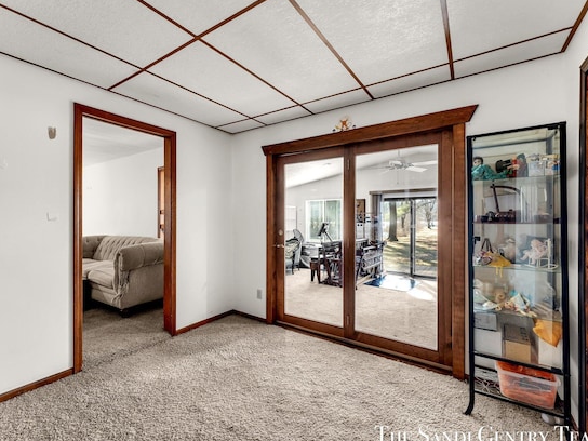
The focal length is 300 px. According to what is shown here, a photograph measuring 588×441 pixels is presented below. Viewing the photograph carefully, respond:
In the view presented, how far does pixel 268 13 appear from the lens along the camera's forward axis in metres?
1.68

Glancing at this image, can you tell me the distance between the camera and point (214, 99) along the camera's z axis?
2.83 meters

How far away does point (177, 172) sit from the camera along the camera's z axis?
10.7 feet

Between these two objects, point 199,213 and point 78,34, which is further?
point 199,213

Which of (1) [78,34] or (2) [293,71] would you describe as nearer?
(1) [78,34]

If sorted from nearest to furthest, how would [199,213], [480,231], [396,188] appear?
[480,231], [396,188], [199,213]

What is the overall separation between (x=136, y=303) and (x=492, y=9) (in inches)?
173

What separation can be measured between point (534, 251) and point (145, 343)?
3.39 m

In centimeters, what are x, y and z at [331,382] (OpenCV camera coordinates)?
(29, 127, 237)

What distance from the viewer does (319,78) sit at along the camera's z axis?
2457 millimetres

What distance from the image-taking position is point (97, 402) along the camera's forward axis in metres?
2.00

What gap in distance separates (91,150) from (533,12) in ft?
18.8

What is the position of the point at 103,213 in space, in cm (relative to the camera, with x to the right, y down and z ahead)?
(-394, -14, 594)

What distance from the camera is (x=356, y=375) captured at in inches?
97.7

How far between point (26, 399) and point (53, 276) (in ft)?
2.83

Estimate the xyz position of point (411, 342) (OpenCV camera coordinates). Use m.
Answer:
(1.06, 1.11, 2.82)

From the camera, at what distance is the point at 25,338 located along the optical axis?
2094 millimetres

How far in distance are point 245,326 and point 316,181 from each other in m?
1.89

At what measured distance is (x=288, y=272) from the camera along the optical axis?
365 centimetres

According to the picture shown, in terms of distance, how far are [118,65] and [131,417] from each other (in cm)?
246

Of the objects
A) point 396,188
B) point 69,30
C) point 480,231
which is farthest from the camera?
point 396,188

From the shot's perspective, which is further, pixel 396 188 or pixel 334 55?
pixel 396 188

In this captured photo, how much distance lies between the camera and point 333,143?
3.14 m
